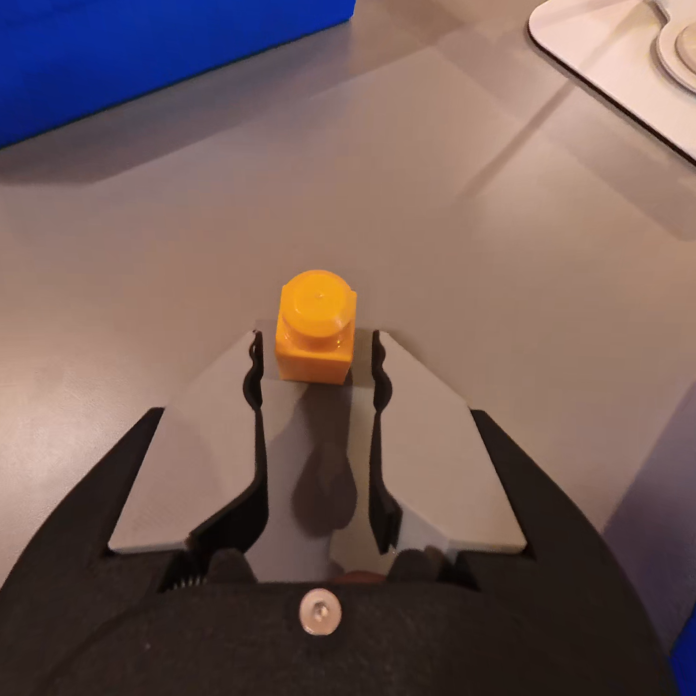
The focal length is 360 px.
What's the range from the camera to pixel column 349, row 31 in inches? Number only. 10.5
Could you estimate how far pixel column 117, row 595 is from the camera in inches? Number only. 2.0
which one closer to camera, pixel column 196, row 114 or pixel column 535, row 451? pixel column 535, row 451
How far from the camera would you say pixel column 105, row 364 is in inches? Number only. 6.5
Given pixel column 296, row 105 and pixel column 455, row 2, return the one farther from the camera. pixel column 455, row 2
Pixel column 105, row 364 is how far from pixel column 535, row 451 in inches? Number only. 8.3
